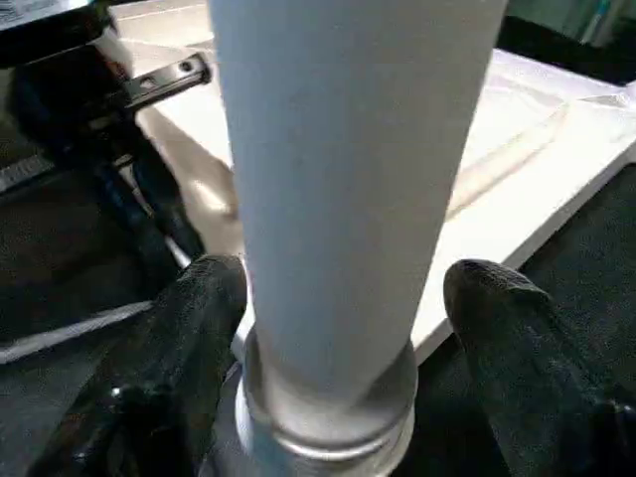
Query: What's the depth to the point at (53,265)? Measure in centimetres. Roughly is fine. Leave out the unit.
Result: 20
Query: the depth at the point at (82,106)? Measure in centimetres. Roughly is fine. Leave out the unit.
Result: 17
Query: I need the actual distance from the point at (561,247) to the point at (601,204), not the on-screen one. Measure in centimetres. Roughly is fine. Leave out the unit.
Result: 6
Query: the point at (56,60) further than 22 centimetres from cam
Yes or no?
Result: No
